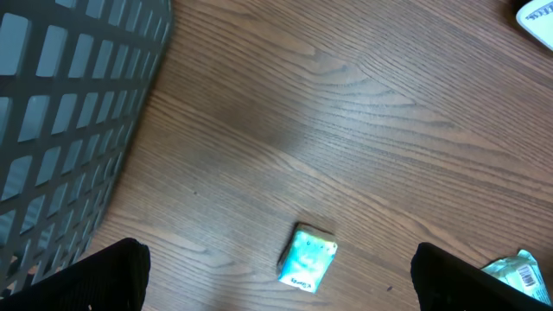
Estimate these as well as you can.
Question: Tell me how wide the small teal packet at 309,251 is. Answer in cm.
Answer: About 5.4 cm across.

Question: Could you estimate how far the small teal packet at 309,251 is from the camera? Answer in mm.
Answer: I'd estimate 337 mm.

